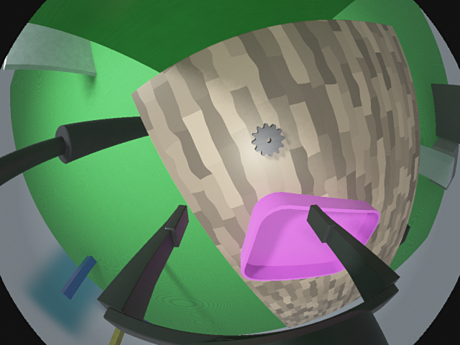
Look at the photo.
- What planar move lines the claw up with the tray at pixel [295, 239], no forward motion?
a: right 11.5 cm, then down 14.5 cm b: right 11.5 cm, then up 14.5 cm c: left 11.5 cm, then up 14.5 cm d: left 11.5 cm, then down 14.5 cm
- a
- Follow the gripper's pointing line: does it get within 2 cm of the gear?
a: Yes b: No
- b
- Distance, please: fingertips to the spot at pixel [158, 14].
a: 33.2 cm b: 134.7 cm c: 66.9 cm
- a
- Where along the depth axis is the gear, counting from the camera?
a: 20.7 cm b: 5.4 cm c: 40.5 cm d: 10.5 cm
- a
